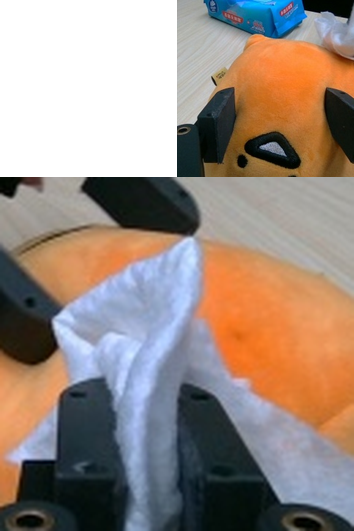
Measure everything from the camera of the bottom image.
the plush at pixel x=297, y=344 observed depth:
12.2 cm
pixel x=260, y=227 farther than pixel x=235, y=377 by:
22.8 cm
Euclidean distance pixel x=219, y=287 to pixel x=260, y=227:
22.2 cm
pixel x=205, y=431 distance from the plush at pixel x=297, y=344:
4.4 cm
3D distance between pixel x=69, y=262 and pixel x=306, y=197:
25.0 cm
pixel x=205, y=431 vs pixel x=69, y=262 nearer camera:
Pixel x=205, y=431
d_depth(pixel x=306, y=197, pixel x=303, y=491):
26.5 cm
